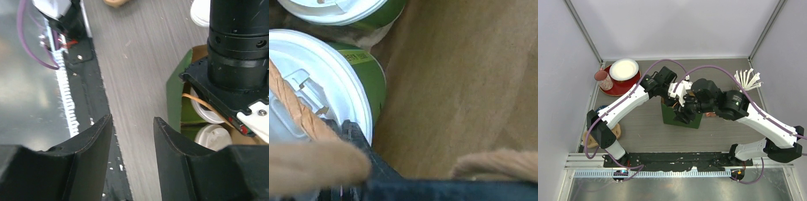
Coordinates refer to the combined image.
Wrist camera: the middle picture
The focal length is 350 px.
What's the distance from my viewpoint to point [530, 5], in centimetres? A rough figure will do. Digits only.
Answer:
15
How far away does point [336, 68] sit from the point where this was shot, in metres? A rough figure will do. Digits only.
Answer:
0.15
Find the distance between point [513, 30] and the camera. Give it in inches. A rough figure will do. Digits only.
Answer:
6
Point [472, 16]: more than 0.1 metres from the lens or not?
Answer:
yep
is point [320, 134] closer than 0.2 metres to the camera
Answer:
yep
